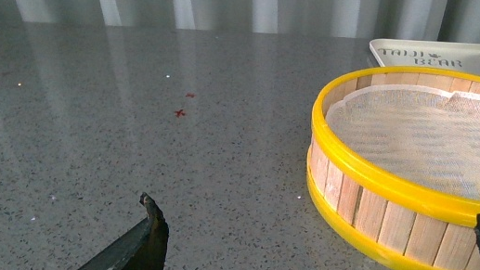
Q1. side-to-side offset of the steamer basket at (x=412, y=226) from fingertips
Reply in plain English.
A1. Compared with the fingertips, the steamer basket sits off to the side by 66 millimeters to the right.

Q2. The steamer basket: still ahead of the fingertips after they advance 130 millimeters in the direction they face? Yes or no?
A2. No

